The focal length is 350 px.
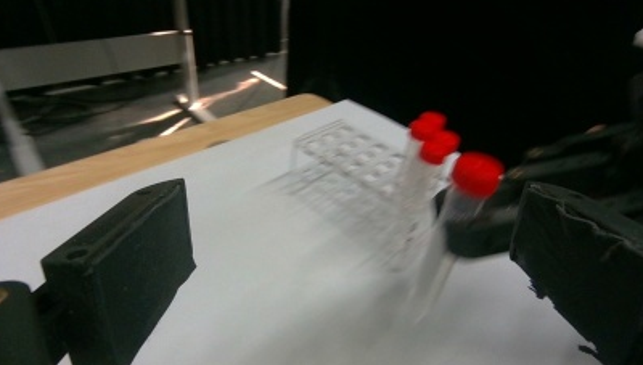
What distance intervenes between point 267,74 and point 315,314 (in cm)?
219.5

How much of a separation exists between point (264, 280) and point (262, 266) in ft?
0.053

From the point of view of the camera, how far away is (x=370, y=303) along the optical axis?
301 mm

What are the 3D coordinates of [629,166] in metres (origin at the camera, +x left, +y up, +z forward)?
(-0.153, 0.008, 0.173)

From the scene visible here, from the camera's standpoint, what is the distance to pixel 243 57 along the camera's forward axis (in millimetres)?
2416

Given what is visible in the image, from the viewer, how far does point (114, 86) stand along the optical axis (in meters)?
1.935

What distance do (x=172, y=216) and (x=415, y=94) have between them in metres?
1.202

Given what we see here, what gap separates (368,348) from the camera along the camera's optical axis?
269mm

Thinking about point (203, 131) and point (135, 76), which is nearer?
point (203, 131)

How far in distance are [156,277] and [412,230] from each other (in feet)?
0.848

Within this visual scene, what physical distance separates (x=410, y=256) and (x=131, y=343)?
29.6 cm

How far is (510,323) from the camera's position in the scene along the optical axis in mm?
298

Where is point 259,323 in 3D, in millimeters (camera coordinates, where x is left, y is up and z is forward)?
(49, -112, 275)

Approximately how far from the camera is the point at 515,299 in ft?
1.047

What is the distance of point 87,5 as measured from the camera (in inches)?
63.57

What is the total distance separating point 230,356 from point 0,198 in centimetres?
33.1

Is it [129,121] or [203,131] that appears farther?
[129,121]

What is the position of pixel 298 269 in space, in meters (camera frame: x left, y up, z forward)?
(0.022, -0.080, 0.322)

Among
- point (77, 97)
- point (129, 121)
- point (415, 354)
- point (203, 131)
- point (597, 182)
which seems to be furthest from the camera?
point (77, 97)

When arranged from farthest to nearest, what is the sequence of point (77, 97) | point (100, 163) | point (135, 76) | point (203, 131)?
point (135, 76) > point (77, 97) > point (203, 131) > point (100, 163)

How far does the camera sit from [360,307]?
29.6 cm

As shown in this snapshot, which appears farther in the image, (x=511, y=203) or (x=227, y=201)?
(x=227, y=201)

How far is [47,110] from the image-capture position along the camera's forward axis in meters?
1.655
